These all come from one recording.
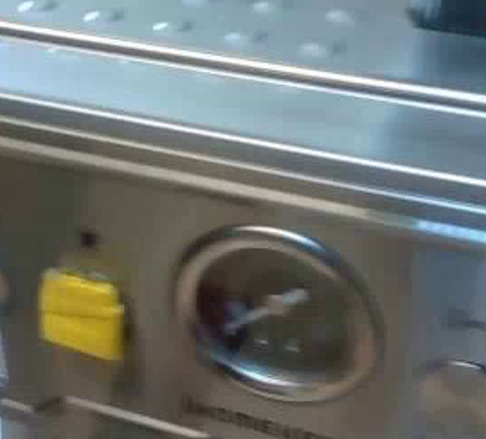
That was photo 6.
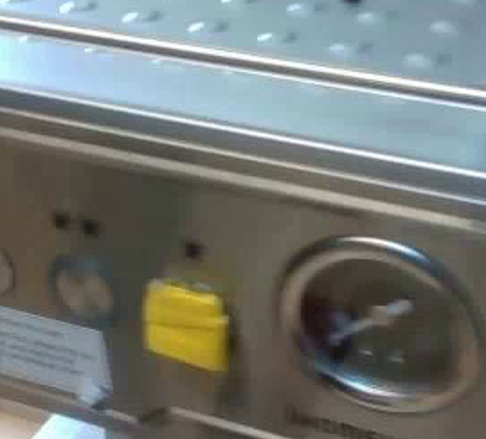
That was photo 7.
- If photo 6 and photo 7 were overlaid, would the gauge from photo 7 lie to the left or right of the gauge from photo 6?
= right
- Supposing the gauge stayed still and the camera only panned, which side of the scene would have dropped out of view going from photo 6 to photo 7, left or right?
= right
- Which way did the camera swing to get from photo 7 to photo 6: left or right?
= right
